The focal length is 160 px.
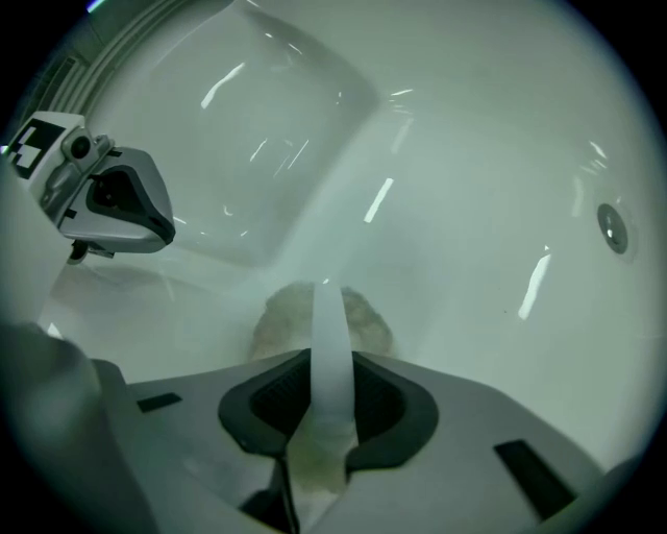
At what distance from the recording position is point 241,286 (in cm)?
26.8

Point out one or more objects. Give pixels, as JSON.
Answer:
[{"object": "cloth", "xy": [289, 320]}]

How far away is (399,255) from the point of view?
0.561 ft

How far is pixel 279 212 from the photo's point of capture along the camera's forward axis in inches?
10.79

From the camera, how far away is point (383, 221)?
191mm

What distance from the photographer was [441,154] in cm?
16.5

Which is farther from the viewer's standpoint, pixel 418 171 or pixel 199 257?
pixel 199 257

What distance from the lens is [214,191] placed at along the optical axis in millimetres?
244

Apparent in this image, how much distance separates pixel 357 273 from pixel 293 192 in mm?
200

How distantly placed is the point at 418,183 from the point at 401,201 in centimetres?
3.6

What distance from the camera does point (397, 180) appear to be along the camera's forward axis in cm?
19.2

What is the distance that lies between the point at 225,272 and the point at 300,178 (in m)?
0.230

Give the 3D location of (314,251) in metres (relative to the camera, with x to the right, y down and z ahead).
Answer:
(-0.031, -0.033, 0.237)

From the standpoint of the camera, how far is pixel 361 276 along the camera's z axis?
189 mm

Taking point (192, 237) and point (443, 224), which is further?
point (192, 237)

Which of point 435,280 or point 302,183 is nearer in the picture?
point 435,280

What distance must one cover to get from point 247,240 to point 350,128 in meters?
0.302

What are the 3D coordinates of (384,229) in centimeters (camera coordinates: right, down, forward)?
(6.2, -5.4, 18.7)
